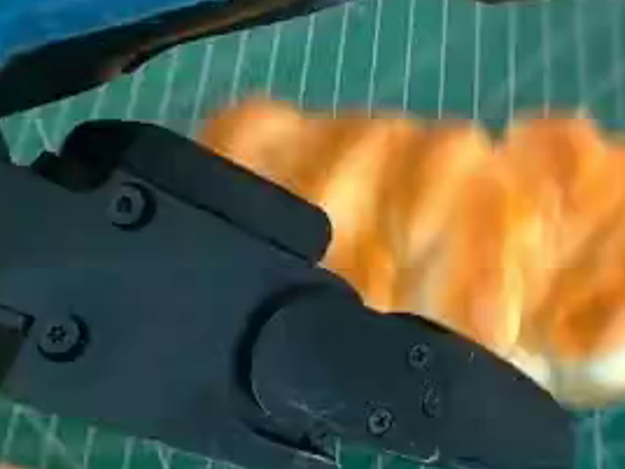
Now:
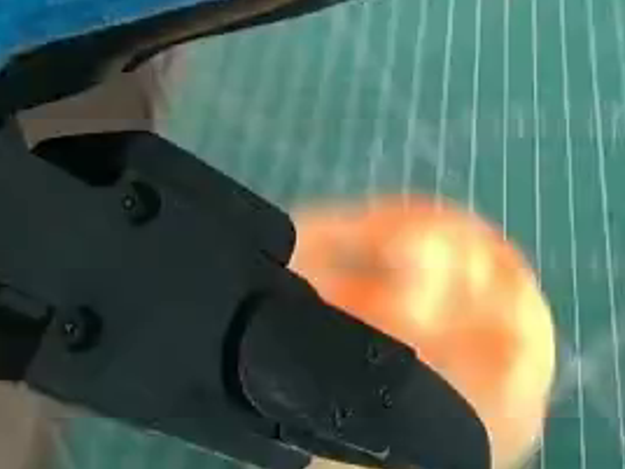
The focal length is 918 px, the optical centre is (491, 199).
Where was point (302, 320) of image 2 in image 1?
on the gripper
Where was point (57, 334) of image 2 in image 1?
on the gripper
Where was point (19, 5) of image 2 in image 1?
on the gripper
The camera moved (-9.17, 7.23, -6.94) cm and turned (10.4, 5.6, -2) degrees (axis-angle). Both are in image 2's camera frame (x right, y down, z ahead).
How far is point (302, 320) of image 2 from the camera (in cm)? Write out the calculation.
Same point in image 1: it moves with the camera, so can't triangulate
Depth ≈ 9.7 cm
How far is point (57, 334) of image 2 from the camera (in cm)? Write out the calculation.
Same point in image 1: it moves with the camera, so can't triangulate
Depth ≈ 7.8 cm
